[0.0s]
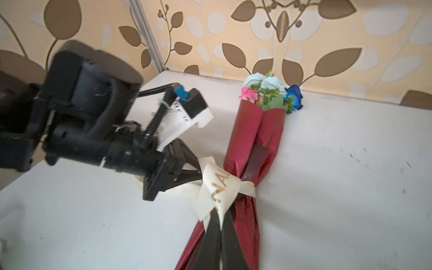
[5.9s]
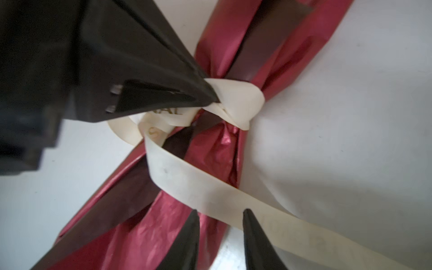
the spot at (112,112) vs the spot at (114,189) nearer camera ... the spot at (112,112)
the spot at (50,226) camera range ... 19.3 cm
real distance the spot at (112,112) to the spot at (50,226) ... 22.4 cm
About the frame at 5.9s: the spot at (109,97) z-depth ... 7.7 cm
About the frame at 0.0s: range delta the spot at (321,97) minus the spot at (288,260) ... 24.0 cm
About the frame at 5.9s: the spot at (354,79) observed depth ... 14.2 cm
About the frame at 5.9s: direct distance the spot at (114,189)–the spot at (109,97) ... 7.5 cm
